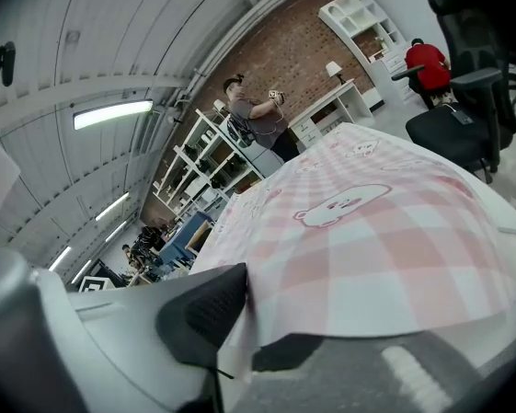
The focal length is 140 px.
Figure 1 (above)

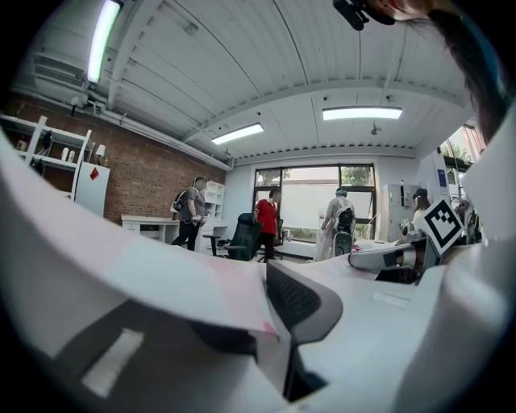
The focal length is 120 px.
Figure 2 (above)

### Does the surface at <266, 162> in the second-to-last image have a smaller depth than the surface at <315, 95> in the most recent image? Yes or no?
No

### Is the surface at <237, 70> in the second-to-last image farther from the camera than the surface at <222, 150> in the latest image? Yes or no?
No

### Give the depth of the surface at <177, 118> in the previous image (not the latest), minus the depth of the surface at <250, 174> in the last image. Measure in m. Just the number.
-1.30

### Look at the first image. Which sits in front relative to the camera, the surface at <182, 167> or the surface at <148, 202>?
surface at <182, 167>

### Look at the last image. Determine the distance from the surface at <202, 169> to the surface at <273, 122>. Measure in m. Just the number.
2.47

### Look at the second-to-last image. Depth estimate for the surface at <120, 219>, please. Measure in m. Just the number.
4.03

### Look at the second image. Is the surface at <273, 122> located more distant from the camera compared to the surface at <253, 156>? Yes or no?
No

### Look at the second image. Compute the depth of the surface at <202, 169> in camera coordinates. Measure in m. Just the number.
3.44

